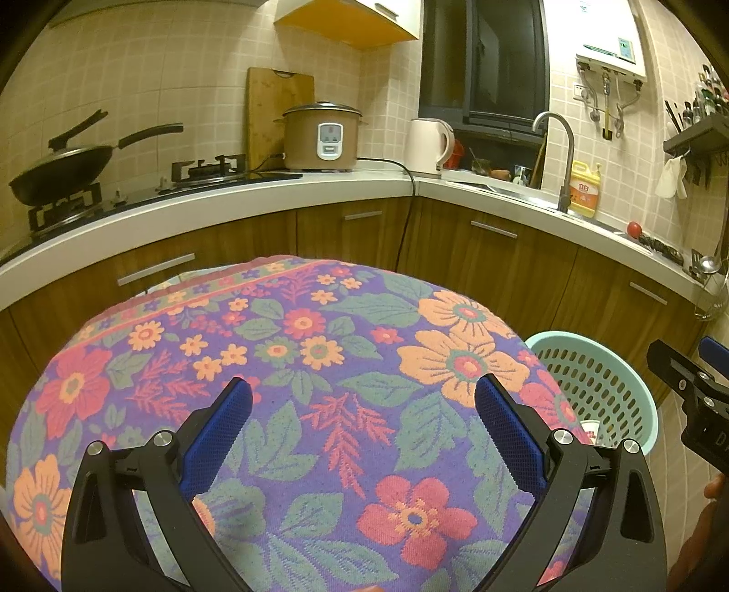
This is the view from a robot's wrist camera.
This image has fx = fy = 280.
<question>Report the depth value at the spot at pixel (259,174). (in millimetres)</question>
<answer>661</answer>
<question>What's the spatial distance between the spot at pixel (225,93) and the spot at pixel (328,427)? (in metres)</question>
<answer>1.121</answer>
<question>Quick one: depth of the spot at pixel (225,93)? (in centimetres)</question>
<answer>72.2</answer>
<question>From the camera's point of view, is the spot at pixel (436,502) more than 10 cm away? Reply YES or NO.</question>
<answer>YES</answer>
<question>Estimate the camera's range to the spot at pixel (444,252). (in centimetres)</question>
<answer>85.5</answer>
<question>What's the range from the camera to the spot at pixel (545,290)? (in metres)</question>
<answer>0.675</answer>
